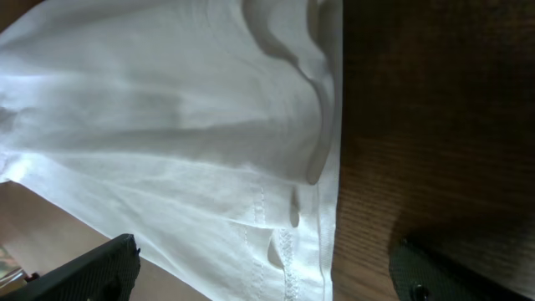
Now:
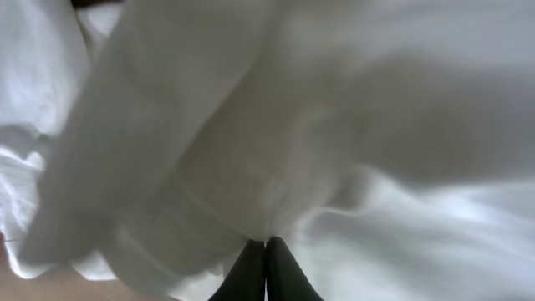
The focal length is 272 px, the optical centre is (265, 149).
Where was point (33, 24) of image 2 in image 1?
out of view
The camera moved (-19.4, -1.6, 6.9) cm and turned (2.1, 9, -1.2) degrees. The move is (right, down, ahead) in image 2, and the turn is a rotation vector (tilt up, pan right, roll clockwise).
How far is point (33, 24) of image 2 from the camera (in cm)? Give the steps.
In image 1: out of view, so can't triangulate
Depth ~ 18.8 cm
